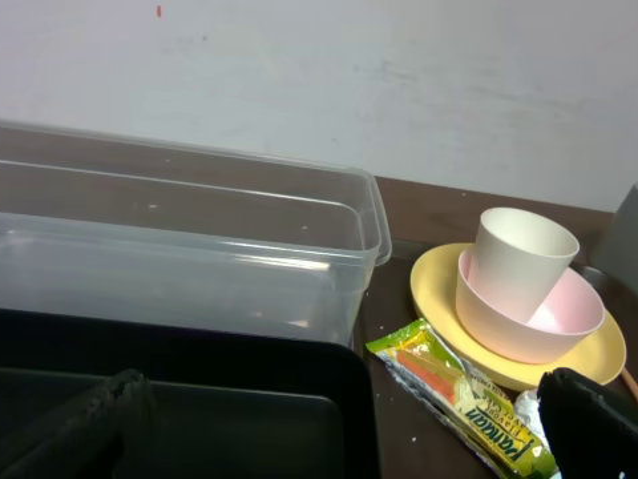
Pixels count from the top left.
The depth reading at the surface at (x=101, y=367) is 0.277 m.
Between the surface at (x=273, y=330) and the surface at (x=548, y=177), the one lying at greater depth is the surface at (x=548, y=177).
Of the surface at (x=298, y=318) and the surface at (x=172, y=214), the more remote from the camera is the surface at (x=172, y=214).
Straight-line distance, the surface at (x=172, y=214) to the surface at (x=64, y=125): 0.323 m.
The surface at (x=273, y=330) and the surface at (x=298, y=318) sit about 0.021 m from each other.
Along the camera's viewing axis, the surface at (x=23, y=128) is 0.345 m out.
